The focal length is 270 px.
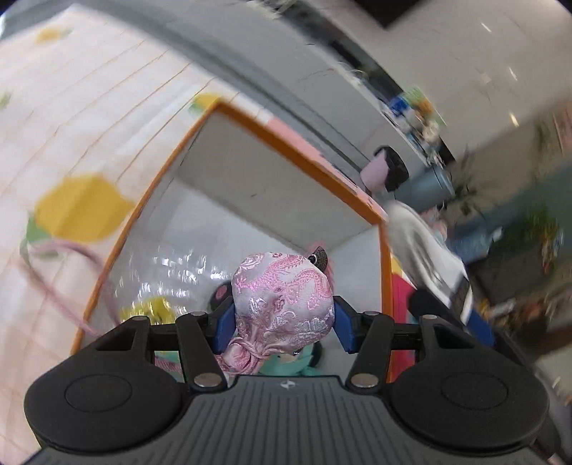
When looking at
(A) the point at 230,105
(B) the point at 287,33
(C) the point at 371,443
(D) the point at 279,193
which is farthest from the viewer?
(B) the point at 287,33

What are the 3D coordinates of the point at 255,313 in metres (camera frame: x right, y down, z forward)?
(-0.016, 0.036, 0.127)

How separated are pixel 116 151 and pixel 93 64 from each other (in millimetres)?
170

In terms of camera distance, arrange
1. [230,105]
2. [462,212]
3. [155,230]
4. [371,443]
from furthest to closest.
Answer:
[462,212]
[155,230]
[230,105]
[371,443]

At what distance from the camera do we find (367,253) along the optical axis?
0.906 feet

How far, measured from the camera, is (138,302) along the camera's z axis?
195mm

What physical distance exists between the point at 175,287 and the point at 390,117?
169.8cm

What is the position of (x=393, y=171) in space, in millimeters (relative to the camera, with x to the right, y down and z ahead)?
(573, -362, 1327)

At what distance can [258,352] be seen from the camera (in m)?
0.127

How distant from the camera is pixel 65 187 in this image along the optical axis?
0.179 m

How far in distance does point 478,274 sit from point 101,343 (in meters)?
3.170

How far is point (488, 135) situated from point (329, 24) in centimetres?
141.1

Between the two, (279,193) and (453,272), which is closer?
(453,272)

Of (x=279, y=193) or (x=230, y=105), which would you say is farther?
(x=279, y=193)

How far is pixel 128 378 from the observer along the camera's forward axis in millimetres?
53

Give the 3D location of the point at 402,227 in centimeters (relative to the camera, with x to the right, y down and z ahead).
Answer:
(6.0, -0.6, 13.1)

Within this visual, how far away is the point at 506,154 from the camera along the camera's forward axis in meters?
1.559

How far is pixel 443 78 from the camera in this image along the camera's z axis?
1.301m

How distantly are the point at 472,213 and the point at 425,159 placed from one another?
1.037 metres

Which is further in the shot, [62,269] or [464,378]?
[62,269]

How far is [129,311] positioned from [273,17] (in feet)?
5.097

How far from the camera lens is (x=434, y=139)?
5.379 feet

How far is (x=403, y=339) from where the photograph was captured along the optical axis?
0.089 metres
